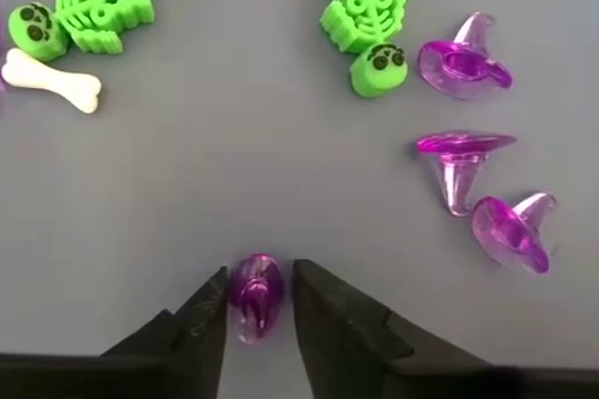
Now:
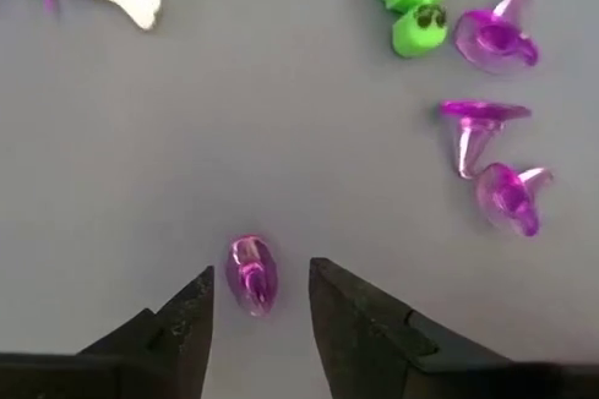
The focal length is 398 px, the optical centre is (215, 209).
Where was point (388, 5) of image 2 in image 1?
[342, 48]
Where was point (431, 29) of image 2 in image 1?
[390, 69]
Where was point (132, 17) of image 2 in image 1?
[73, 103]
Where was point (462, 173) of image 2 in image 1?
[453, 210]
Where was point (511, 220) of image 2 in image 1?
[517, 257]
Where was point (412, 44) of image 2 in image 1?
[372, 86]
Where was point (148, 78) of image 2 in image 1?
[99, 160]
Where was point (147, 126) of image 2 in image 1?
[104, 210]
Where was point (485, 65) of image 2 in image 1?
[457, 92]
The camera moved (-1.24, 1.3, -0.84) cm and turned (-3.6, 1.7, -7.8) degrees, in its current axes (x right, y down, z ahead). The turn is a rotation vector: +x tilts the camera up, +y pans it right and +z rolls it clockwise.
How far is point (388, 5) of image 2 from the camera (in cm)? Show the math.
Same point in image 1: (342, 48)
Lens distortion: small
Without the rotation = (342, 48) rotated by (3.6, -1.7, 7.8) degrees = (355, 38)
Disparity in x = 355 − 388 = -33 px
Pixels from centre = 355 − 215 = 140 px
Depth = (focal length × move right − pixels from centre × move ahead) / disparity = (398 × (-1.24) − 140 × (-0.84)) / (-33) = (-493.52 − (-117.6)) / (-33) = -375.92 / (-33) = 11.4 cm
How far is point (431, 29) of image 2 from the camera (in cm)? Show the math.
Same point in image 1: (390, 69)
Lens distortion: small
Without the rotation = (390, 69) rotated by (3.6, -1.7, 7.8) degrees = (399, 67)
Disparity in y = 67 − 29 = 38 px
Pixels from centre = 67 − 209 = -142 px
Depth = (focal length × move down − pixels from centre × move ahead) / disparity = (398 × 1.3 − (-142) × (-0.84)) / 38 = (517.4 − 119.28) / 38 = 398.12 / 38 = 10.5 cm
